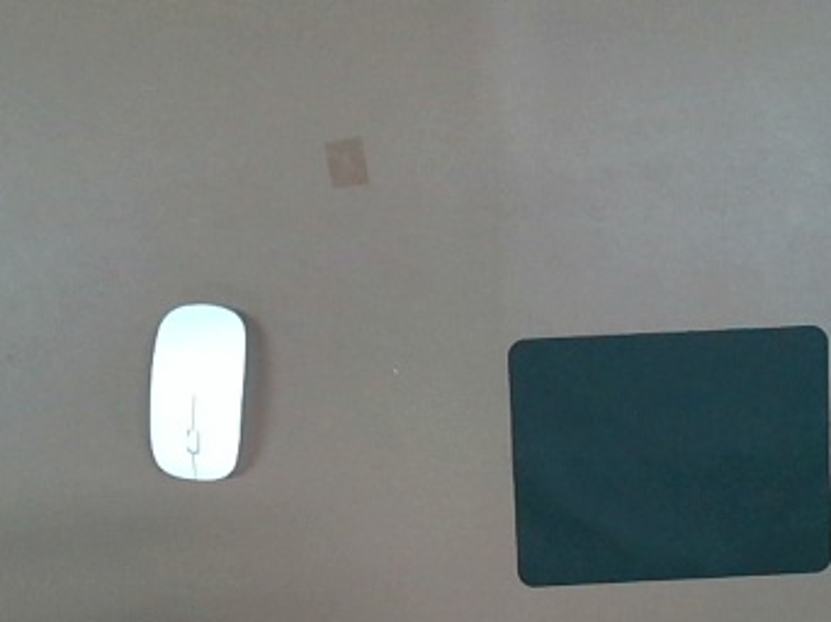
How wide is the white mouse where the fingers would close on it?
Approximately 2.3 inches.
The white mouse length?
Approximately 4.4 inches.
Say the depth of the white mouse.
Approximately 23.6 inches.
